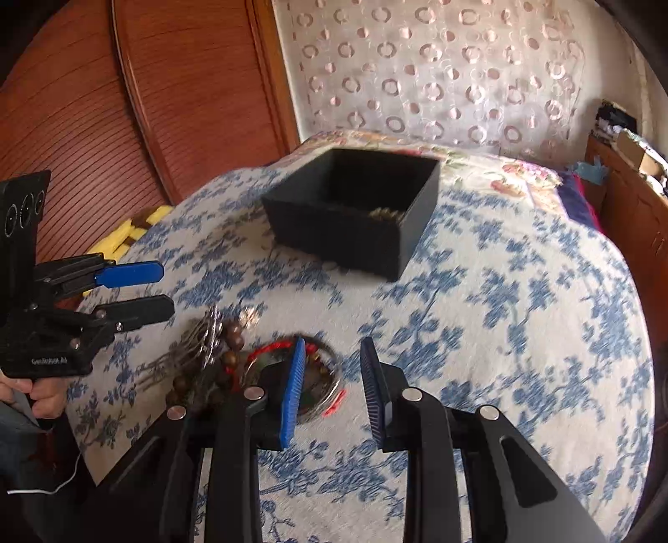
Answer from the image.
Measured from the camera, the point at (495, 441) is 5 centimetres away.
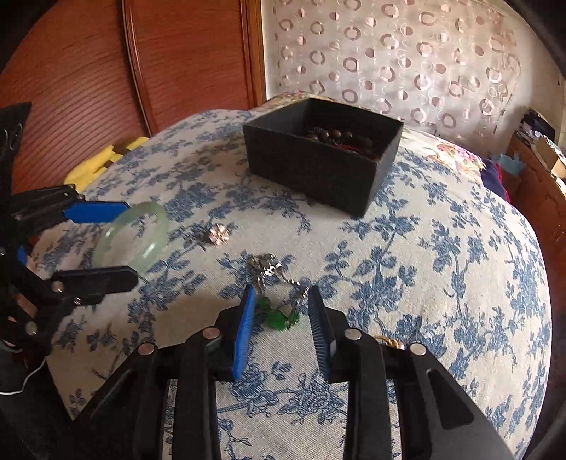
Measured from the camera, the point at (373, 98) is 153 centimetres away.
